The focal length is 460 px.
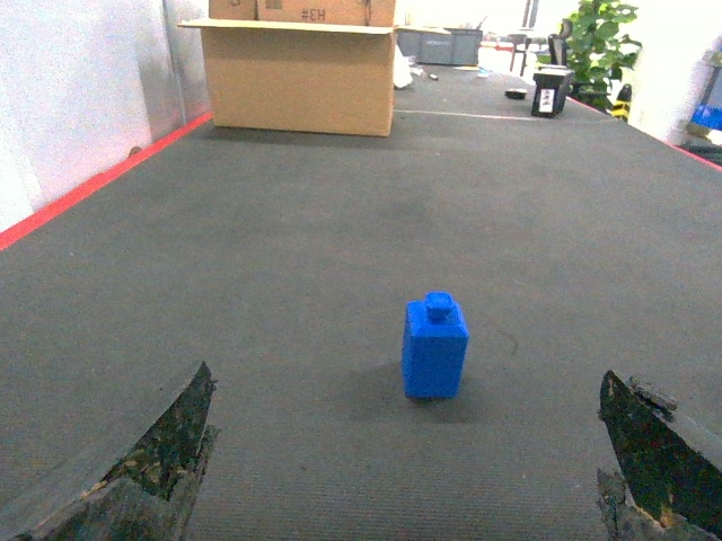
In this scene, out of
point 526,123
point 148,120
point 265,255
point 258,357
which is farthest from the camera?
point 526,123

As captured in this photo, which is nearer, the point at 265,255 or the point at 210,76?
the point at 265,255

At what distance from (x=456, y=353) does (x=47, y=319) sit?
412 mm

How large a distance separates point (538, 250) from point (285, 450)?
46.2 centimetres

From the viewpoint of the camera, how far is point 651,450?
0.08 m

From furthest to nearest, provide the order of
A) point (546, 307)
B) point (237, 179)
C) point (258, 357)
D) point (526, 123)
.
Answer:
point (526, 123), point (237, 179), point (546, 307), point (258, 357)

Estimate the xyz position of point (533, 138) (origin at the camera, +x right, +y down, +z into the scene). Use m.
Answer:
(0.446, -0.398, 1.249)

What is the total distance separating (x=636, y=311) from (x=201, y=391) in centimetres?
54.4

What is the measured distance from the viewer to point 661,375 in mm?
426

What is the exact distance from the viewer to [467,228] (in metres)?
0.70

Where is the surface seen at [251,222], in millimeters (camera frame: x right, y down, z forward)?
(-181, -90, 689)

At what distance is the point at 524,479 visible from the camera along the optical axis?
330 millimetres

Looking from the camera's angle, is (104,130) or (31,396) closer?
(31,396)

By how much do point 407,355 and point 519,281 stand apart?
25.1cm

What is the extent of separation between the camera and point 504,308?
20.27 inches

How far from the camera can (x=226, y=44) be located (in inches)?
42.41

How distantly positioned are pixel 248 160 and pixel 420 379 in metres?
0.73

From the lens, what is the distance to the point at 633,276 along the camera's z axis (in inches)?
23.38

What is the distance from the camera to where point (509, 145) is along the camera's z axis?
3.807 ft

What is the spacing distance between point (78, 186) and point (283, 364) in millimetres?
638

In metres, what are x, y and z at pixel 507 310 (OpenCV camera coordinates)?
(0.152, 0.032, 0.510)

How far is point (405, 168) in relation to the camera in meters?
0.95

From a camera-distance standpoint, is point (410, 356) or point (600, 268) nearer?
point (410, 356)
